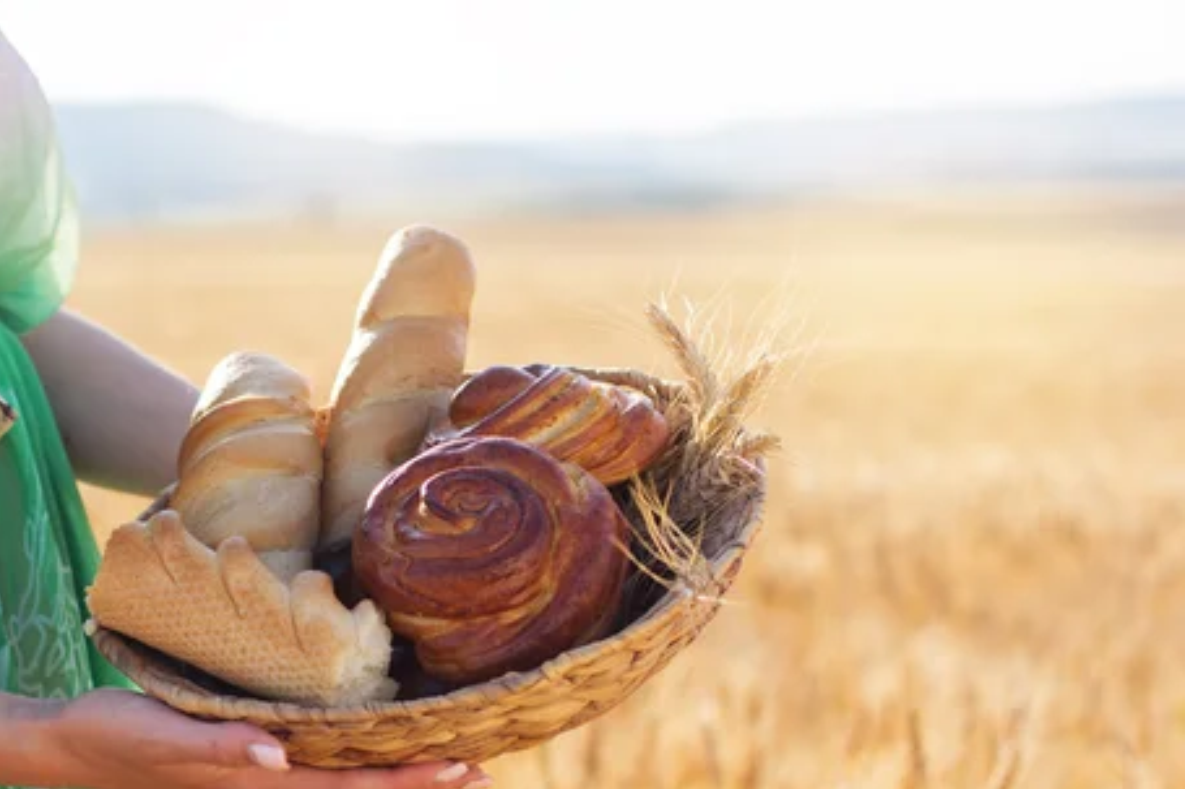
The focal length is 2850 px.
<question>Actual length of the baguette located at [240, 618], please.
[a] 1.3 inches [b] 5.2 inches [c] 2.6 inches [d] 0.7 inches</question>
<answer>b</answer>
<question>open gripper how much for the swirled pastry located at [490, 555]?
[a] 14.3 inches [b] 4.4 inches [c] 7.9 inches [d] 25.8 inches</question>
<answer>b</answer>
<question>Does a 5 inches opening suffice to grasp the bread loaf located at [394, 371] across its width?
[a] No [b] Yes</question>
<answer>b</answer>
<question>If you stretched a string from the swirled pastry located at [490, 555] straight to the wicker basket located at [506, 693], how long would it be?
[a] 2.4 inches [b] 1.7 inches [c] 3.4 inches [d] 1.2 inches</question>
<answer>a</answer>
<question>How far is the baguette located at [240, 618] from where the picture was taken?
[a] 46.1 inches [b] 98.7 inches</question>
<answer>a</answer>
